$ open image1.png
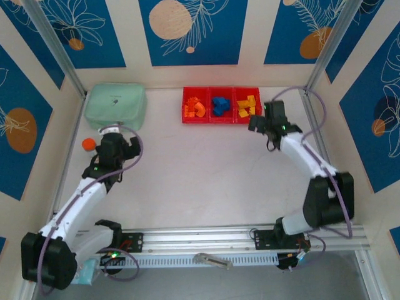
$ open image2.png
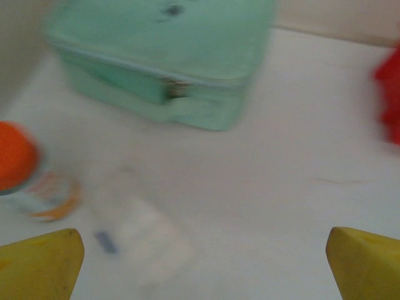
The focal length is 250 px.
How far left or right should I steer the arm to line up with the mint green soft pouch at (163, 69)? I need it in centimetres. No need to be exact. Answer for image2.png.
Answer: 4 to the left
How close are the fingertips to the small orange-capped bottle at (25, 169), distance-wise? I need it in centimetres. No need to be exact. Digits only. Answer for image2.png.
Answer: 16
